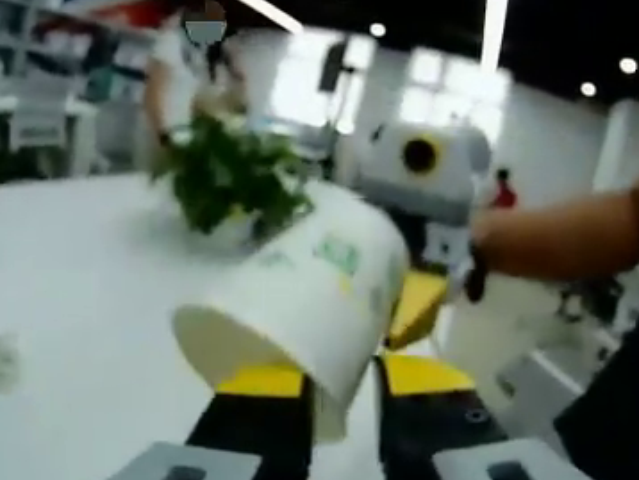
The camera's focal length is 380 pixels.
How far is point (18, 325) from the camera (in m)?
0.391
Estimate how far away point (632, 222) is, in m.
0.309
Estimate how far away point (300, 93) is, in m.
6.198
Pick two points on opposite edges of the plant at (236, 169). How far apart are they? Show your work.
Real span ≈ 22.6 cm
Opposite edges: (220, 223), (248, 132)
Span in the image = sqrt((248 - 220)^2 + (223 - 132)^2) = 95 px
